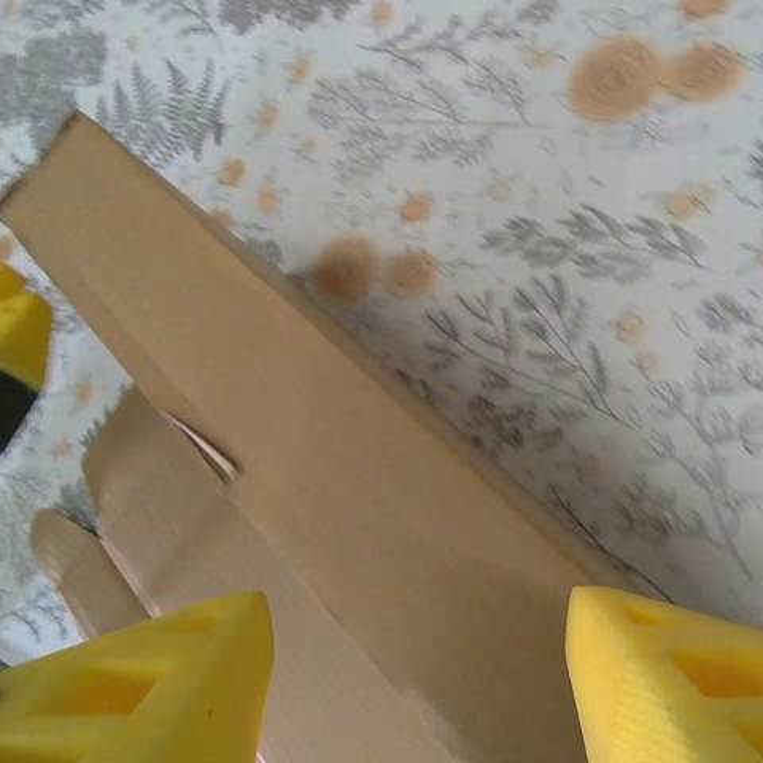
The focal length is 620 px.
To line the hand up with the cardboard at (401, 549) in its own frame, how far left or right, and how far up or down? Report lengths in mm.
3 mm left, then 30 mm down
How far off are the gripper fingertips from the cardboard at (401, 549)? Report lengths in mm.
60 mm
